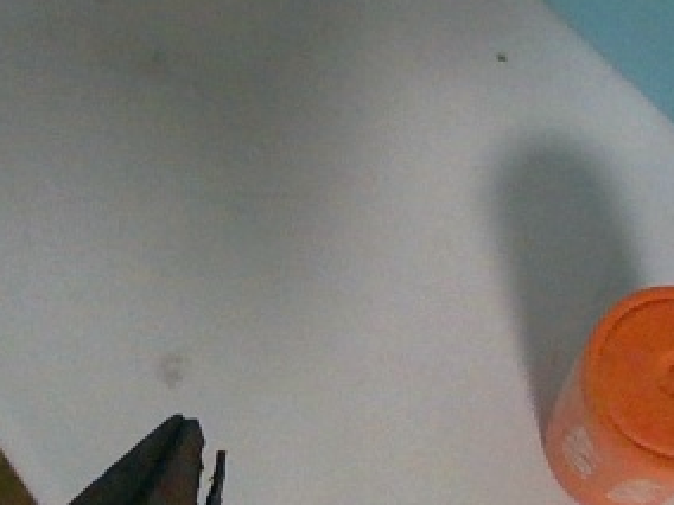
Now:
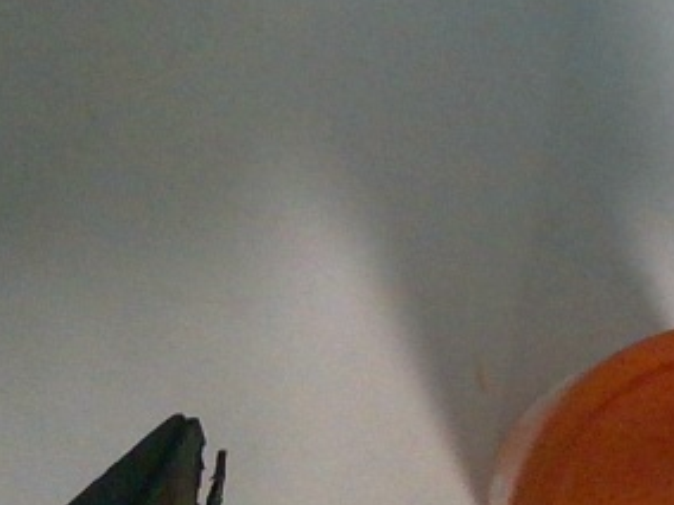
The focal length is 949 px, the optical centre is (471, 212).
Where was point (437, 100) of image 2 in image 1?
[560, 209]
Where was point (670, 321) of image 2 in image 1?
hidden
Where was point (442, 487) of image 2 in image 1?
[521, 413]
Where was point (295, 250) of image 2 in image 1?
[466, 269]
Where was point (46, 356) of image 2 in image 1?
[321, 292]
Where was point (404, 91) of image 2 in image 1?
[542, 200]
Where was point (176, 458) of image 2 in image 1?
on the gripper
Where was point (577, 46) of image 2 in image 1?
[642, 198]
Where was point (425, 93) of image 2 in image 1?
[554, 204]
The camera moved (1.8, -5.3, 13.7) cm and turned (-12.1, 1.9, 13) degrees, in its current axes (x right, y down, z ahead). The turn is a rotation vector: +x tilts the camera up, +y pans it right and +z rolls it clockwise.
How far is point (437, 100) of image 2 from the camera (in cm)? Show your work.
In image 1: (560, 209)
Lens distortion: small
Without the rotation = (560, 209) rotated by (12.1, -1.9, -13) degrees = (504, -10)
Parallax in y = -10 - 100 = -110 px
Pixels from centre = -10 - 212 = -222 px
Depth = (focal length × move down - pixels from centre × move ahead) / parallax = (949 × (-5.3) - (-222) × 13.7) / (-110) = (-5029.7 - (-3041.4)) / (-110) = -1988.3 / (-110) = 18.1 cm
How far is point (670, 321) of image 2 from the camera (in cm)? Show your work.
In image 1: hidden, so can't triangulate
Depth ≈ 17.7 cm
